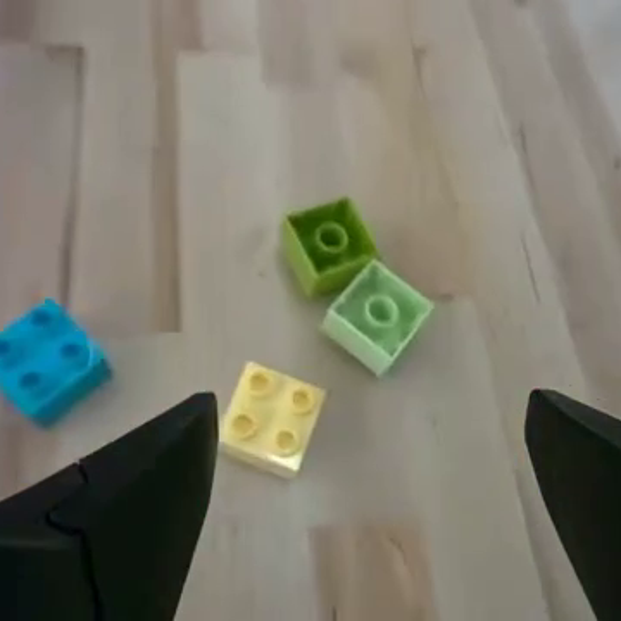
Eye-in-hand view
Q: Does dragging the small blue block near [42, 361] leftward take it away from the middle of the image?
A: yes
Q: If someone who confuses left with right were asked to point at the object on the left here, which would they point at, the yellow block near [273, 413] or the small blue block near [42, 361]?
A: the yellow block
